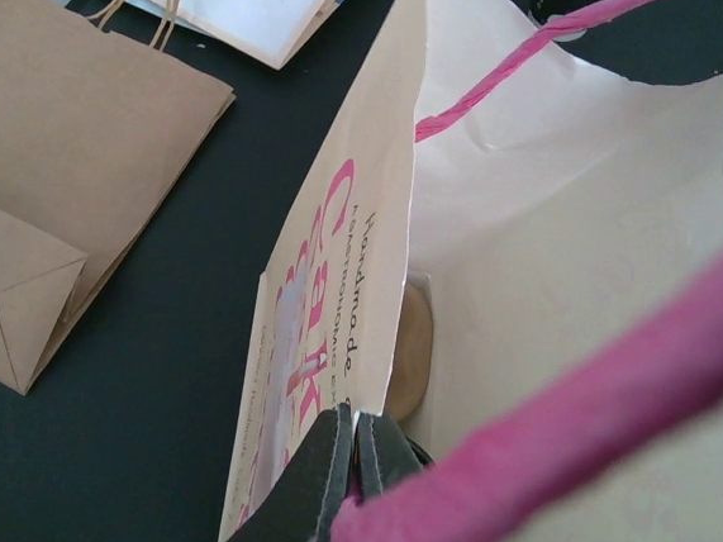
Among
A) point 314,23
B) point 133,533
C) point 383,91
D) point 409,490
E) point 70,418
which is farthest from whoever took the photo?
point 314,23

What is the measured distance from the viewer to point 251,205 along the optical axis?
0.423 metres

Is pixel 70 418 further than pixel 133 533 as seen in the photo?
Yes

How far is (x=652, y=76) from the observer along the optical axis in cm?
47.7

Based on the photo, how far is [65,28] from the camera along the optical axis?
448 millimetres

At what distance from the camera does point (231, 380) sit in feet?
1.218

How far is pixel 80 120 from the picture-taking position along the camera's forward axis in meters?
0.428

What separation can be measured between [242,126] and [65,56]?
173 mm

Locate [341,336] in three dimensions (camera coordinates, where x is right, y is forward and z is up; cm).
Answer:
(-0.5, 11.3, -1.5)

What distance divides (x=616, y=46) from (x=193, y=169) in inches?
16.81

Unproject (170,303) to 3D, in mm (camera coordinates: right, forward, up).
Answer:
(-152, 392, -26)

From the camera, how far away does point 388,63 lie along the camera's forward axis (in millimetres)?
130

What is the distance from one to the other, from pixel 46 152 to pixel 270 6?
0.797ft

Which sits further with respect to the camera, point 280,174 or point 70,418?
point 280,174

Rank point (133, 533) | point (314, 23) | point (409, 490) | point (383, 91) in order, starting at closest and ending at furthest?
point (409, 490), point (383, 91), point (133, 533), point (314, 23)

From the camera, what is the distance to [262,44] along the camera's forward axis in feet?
1.507

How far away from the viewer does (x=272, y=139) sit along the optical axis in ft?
1.467

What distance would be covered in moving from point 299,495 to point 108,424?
0.356 meters

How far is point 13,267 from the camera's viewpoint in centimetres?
37.0

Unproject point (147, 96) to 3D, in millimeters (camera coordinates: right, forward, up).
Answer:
(-192, 439, 157)

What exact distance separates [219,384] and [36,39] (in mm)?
360

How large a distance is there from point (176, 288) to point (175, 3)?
11.18 inches

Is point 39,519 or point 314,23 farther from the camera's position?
point 314,23
